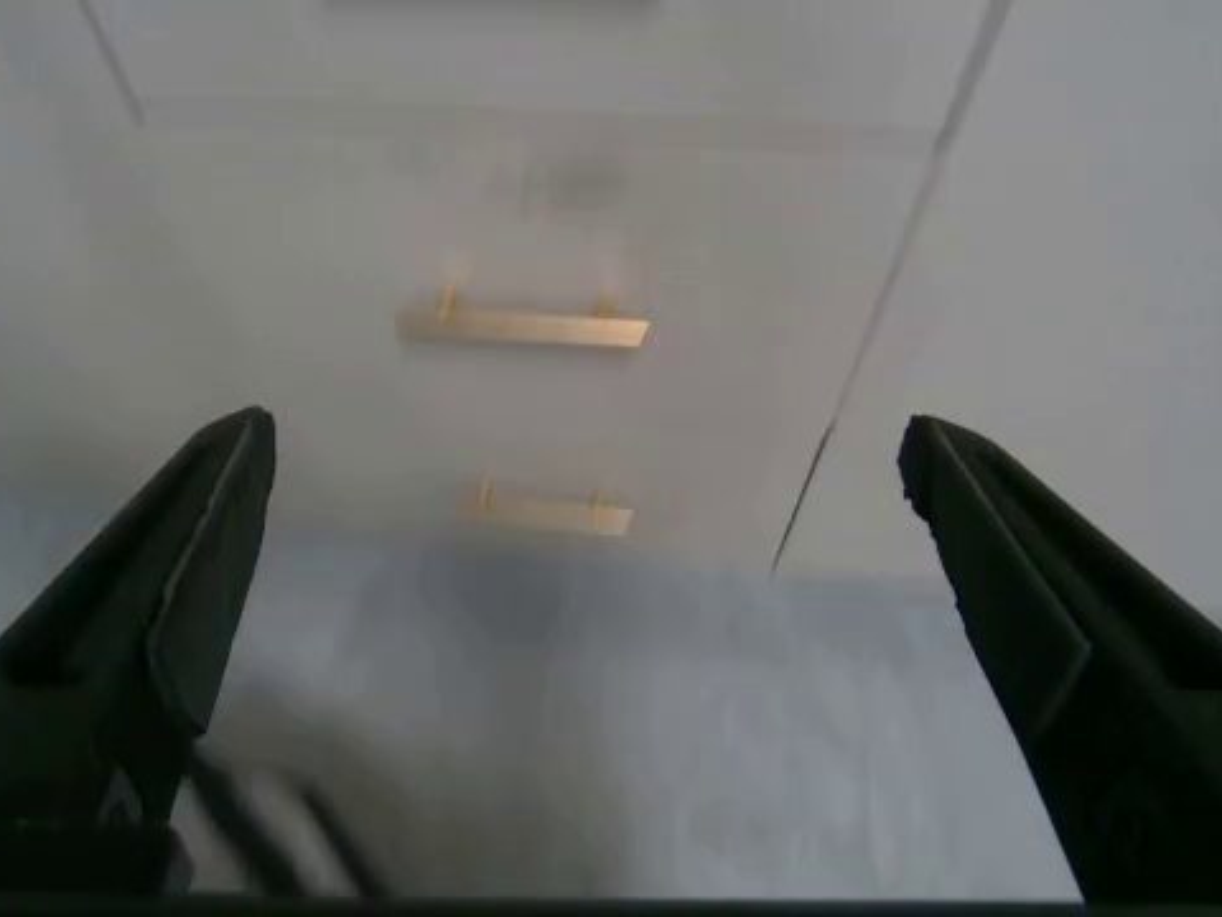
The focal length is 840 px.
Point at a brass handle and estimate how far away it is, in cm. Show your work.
Location: (449, 322)
Edge pixels: (421, 309), (647, 324)
Size in the image = √((647 − 421)² + (324 − 309)²) = 226 px
Real size ≈ 14.9 cm
Depth = focal length × real size / size in the image = 840 × 14.9 / 226 = 55.4 cm
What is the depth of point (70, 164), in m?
0.478
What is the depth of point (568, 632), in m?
0.795
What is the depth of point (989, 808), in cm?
69.7
